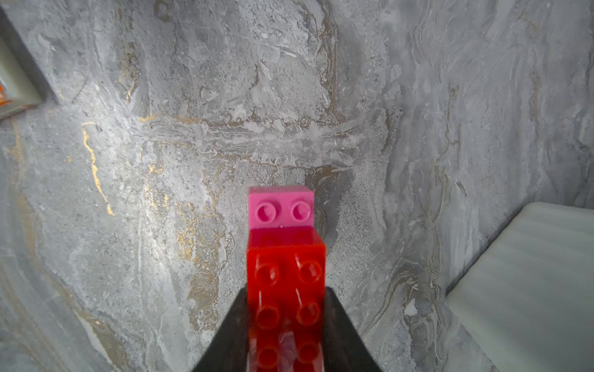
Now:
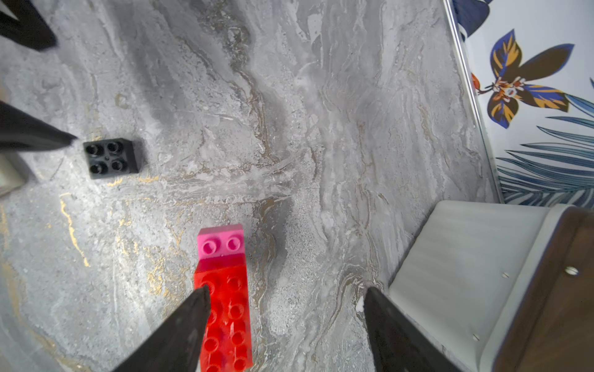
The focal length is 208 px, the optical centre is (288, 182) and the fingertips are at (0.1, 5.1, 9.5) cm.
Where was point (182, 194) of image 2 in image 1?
[225, 145]
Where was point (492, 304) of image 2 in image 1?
out of view
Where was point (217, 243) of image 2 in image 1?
[277, 207]
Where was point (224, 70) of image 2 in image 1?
out of view
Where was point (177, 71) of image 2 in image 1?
out of view
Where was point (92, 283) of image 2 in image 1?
[115, 234]
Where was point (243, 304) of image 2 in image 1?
[319, 303]
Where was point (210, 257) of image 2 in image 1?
[266, 227]
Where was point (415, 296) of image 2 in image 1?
[487, 309]
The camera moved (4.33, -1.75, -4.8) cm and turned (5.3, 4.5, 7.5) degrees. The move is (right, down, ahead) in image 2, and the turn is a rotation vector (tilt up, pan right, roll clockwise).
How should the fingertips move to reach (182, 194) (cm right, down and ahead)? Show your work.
In image 1: (225, 145)
Lens distortion: small
With the camera's turn undone = (225, 145) rotated by (-5.3, -4.5, -7.5) degrees = (204, 174)
Shift in x = 204 - 182 = 22 px
Pixels from centre = 204 - 288 = -84 px
Depth = (focal length * move right - pixels from centre * move ahead) / shift = (208 * 4.33 - (-84) * (-4.8)) / 22 = (900.64 - 403.2) / 22 = 497.44 / 22 = 22.6 cm
Right of the camera = (x - centre x) * depth / focal length = (182 - 288) * 22.6 / 208 = -11.5 cm
Down from the camera = (y - centre y) * depth / focal length = (194 - 182) * 22.6 / 208 = 1.3 cm
Offset = (right, down, depth) - fingertips = (-11.5, 1.3, 22.6) - (0.1, 5.1, 9.5) = (-11.6, -3.8, 13.1) cm
If I closed now, would that point be between the fingertips? no
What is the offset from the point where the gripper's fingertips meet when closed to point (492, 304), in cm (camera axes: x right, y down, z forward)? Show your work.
In image 1: out of view, so can't triangulate
Depth by eye ~ 20.3 cm
Right of the camera ~ 20.0 cm
Down from the camera ~ 11.1 cm
Offset = (right, down, depth) - fingertips = (20.0, 11.1, 20.3) - (0.1, 5.1, 9.5) = (19.9, 6.0, 10.8) cm
If I closed now, would that point be between the fingertips? no
